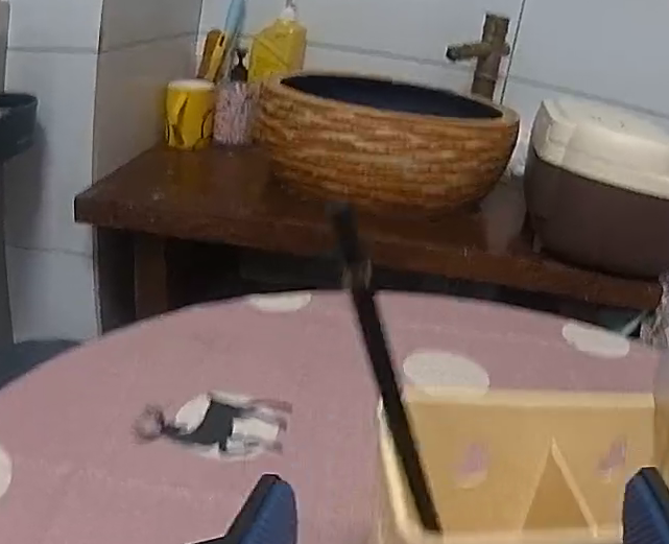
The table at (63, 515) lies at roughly 332 mm from the camera.
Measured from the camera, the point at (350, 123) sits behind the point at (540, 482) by 539 mm.
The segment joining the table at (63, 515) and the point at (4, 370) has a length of 643 mm.
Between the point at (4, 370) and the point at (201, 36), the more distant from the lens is the point at (201, 36).
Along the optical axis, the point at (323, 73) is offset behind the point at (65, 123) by 214 mm.
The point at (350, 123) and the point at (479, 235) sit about 227 mm from each other.
